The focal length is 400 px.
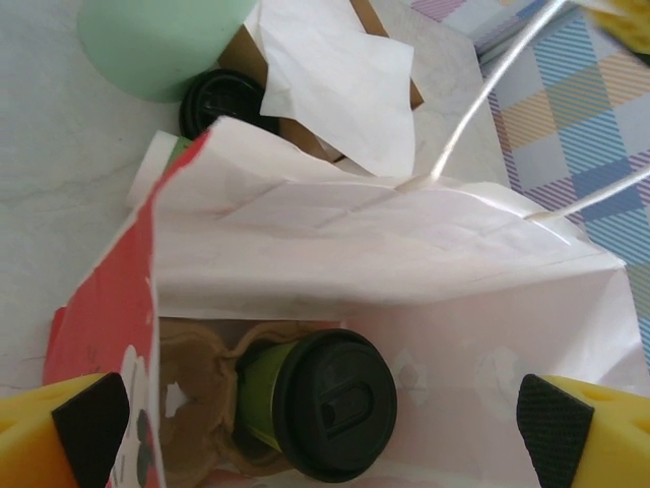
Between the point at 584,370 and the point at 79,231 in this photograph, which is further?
the point at 79,231

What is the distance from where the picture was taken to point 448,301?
25.2 cm

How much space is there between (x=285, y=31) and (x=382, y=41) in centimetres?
14.1

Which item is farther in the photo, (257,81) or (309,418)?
(257,81)

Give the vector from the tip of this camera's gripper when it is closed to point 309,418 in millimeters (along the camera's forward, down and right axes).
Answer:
(125, 60, -6)

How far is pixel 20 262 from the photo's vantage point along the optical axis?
0.258m

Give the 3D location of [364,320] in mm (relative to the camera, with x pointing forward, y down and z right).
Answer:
(306, 58, 34)

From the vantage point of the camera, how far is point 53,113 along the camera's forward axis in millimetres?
290

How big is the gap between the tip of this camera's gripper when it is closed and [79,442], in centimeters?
5.0

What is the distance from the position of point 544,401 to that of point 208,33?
0.972 ft

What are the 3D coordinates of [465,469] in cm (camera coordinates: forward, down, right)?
(23.2, 13.2, 8.6)

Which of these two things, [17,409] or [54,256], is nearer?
[17,409]

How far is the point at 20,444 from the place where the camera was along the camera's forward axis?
6.3 cm

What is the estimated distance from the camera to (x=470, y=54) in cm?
75.6

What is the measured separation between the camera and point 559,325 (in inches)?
7.94

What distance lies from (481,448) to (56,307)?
0.924 feet

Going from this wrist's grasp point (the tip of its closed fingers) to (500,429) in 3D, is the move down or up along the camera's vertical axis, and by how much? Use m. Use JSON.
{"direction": "down", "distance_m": 0.067}

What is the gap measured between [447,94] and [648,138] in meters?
0.329

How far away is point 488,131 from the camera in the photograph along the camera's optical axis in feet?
2.370

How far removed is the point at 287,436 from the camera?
219 millimetres

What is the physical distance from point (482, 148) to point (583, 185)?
198 millimetres

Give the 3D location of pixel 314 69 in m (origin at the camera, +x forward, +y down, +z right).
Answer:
(0.410, -0.181, -0.005)

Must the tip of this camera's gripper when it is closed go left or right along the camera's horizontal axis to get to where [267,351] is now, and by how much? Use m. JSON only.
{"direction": "left", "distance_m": 0.036}

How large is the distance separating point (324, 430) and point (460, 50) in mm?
736

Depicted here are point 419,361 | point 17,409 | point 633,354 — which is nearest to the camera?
point 17,409

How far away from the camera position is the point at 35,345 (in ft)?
0.827

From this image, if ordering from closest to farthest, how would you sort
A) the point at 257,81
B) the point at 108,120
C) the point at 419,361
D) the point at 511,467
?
the point at 511,467 → the point at 419,361 → the point at 108,120 → the point at 257,81
